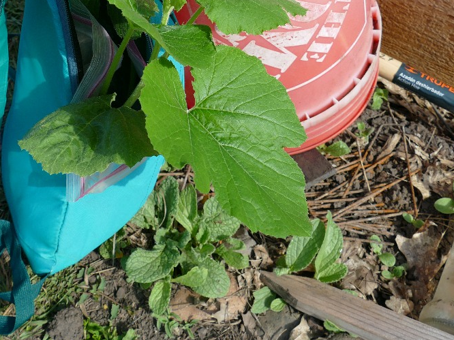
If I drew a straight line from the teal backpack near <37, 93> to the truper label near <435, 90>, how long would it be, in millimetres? 505 mm
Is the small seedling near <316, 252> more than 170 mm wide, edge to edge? no
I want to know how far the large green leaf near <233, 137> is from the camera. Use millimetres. 569 mm
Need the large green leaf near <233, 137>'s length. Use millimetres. 176 mm
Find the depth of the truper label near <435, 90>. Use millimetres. 911 mm
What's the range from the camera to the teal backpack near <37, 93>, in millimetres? 691 mm
